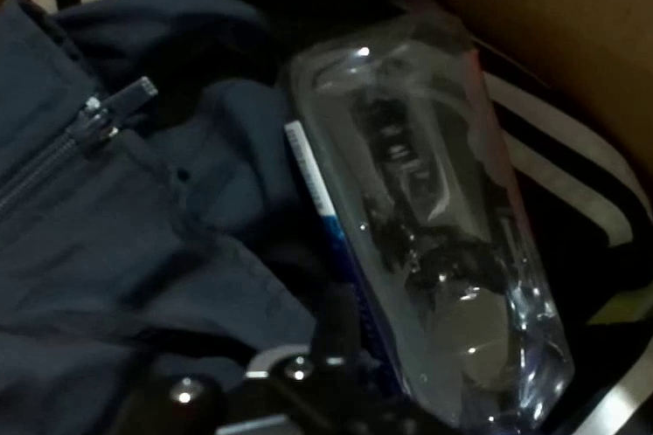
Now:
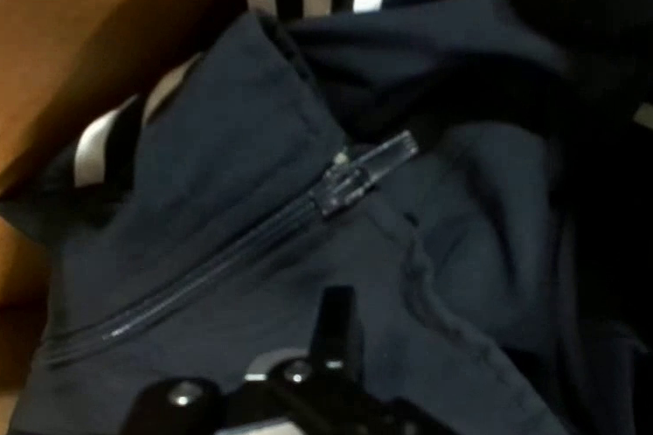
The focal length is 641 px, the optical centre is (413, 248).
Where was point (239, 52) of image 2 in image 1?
[1, 26]
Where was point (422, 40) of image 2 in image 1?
[154, 10]
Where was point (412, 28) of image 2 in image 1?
[146, 2]
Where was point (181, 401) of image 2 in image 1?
on the gripper
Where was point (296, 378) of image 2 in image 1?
on the gripper
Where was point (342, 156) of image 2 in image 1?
[93, 100]
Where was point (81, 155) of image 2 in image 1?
out of view
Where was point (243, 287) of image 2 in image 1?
[23, 222]
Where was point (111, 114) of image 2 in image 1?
out of view
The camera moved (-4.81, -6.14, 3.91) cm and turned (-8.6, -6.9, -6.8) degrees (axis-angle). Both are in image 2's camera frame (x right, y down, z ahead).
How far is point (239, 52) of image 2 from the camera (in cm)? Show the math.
Match in image 1: (1, 26)
Lens distortion: small
Without the rotation = (1, 26) rotated by (8.6, 6.9, 6.8) degrees = (113, -113)
Disparity in y = -113 − 52 = -165 px
Pixels from centre = -113 − 248 = -361 px
Depth = (focal length × move down − pixels from centre × move ahead) ÷ disparity = (641 × (-6.14) − (-361) × 3.91) ÷ (-165) = (-3935.74 − (-1411.51)) ÷ (-165) = -2524.23 ÷ (-165) = 15.3 cm
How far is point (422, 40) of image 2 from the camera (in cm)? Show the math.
Match in image 1: (154, 10)
Lens distortion: small
Without the rotation = (154, 10) rotated by (8.6, 6.9, 6.8) degrees = (261, -121)
Disparity in x = 261 − 422 = -161 px
Pixels from centre = 261 − 413 = -152 px
Depth = (focal length × move right − pixels from centre × move ahead) ÷ disparity = (641 × (-4.81) − (-152) × 3.91) ÷ (-161) = (-3083.21 − (-594.32)) ÷ (-161) = -2488.89 ÷ (-161) = 15.5 cm
